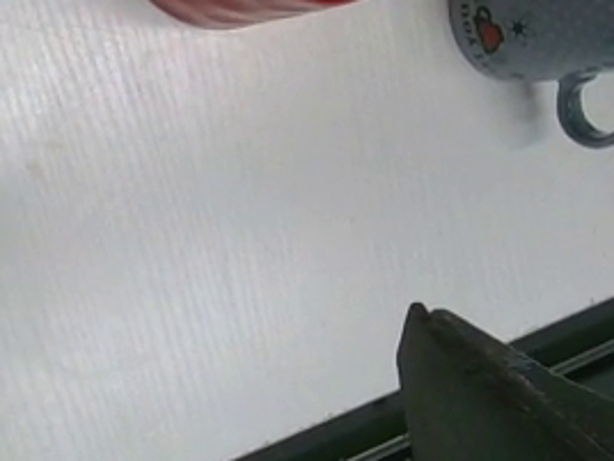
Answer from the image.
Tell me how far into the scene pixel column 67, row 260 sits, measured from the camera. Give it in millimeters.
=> About 323 mm
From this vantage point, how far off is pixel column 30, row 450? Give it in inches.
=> About 12.9 in
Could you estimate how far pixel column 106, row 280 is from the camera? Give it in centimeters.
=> About 33.2 cm
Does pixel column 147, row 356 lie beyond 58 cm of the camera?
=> No
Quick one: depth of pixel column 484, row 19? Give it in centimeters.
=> About 37.6 cm
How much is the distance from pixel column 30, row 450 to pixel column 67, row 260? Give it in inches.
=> About 2.9 in
